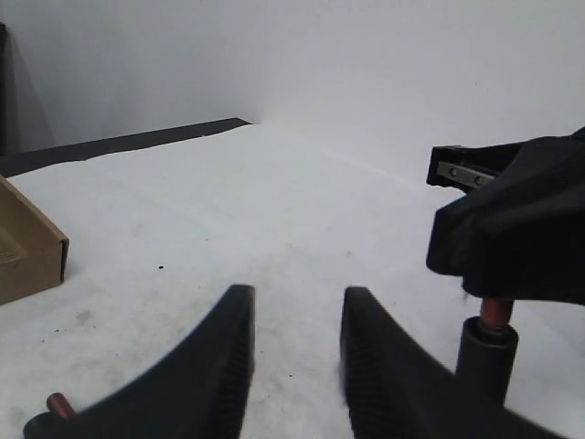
I'm checking: the point at (449, 33) further than 83 centimetres from the camera? Answer yes or no.

no

i need the depth for the point at (11, 235)

39.8 centimetres

Need the closer of the point at (4, 27) and the point at (51, 258) to the camera.

the point at (51, 258)

Identify the one closer to the camera: the point at (418, 263) or the point at (209, 172).

the point at (418, 263)

distance the point at (449, 33) and the point at (418, 263)

35.4 centimetres

